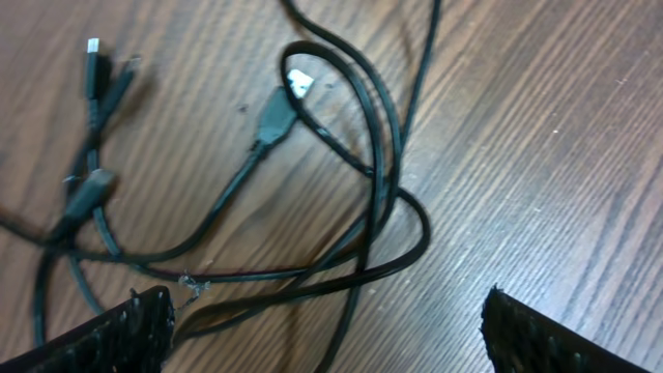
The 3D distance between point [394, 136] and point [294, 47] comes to 6.9 cm.
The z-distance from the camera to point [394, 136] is 17.4 cm.
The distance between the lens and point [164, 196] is 17.6 cm.
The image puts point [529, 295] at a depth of 18.0 cm.
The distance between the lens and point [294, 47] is 17.4 cm.
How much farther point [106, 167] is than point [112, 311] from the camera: 10.1 cm.
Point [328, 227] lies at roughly 17.8 cm from the camera.
